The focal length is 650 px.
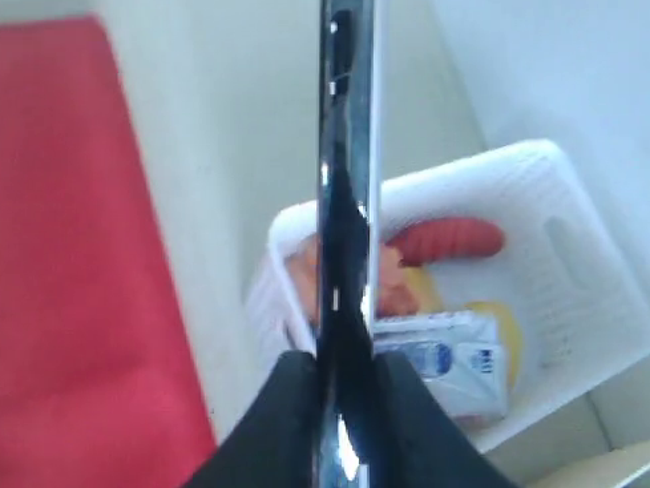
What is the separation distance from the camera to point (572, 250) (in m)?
0.434

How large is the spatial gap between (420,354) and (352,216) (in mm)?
244

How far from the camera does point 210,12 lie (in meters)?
0.479

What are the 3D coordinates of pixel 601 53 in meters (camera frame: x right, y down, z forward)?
(0.179, -0.123, 0.418)

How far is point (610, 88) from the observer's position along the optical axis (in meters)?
0.415

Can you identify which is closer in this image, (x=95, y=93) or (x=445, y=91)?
(x=95, y=93)

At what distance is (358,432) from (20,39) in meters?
0.378

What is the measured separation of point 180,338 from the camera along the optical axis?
367mm

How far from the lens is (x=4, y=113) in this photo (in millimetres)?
378

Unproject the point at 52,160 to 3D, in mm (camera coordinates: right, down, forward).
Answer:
(-155, -48, 378)

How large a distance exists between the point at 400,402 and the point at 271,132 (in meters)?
0.380

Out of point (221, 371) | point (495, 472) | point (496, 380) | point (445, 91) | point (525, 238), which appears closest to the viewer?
point (495, 472)

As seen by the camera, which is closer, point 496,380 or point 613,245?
point 496,380

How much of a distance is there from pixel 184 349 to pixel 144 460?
59mm

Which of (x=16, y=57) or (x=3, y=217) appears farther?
(x=16, y=57)

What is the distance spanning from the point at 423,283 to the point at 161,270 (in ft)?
0.534

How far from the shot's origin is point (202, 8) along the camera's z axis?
478 mm

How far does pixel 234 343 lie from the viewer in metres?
0.391

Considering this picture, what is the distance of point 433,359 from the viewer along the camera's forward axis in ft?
1.113

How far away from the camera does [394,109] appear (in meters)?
0.511

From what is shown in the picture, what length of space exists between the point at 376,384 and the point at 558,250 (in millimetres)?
372

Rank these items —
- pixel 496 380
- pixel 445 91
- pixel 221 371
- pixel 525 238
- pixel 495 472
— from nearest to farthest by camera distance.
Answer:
pixel 495 472 < pixel 496 380 < pixel 221 371 < pixel 525 238 < pixel 445 91

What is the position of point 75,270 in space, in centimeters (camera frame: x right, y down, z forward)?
(-13.6, 1.4, 36.2)
